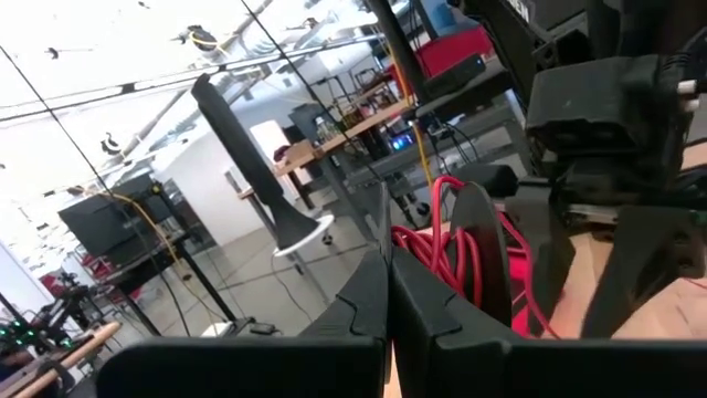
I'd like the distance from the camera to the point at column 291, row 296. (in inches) Approximately 120.3 inches.
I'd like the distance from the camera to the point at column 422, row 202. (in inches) Approximately 122.3 inches.
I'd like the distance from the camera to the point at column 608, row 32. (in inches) Approximately 8.0 inches.
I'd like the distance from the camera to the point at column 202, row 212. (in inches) Approximately 205.5 inches.
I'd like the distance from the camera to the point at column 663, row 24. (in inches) Approximately 7.3 inches.
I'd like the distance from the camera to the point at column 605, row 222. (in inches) Approximately 8.1 inches.
